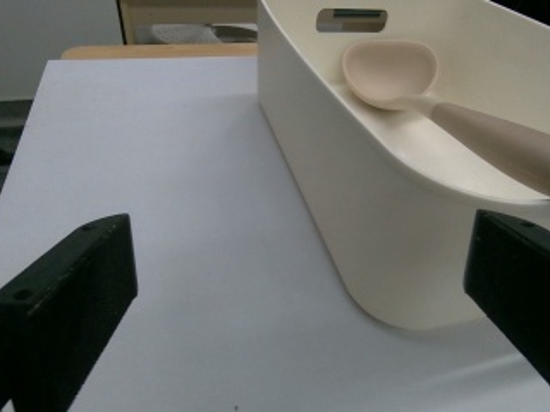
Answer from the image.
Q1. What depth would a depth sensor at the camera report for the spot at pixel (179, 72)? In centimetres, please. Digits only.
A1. 37.2

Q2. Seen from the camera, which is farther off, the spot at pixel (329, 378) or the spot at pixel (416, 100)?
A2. spot at pixel (416, 100)

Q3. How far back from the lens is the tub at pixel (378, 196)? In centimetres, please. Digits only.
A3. 14.7

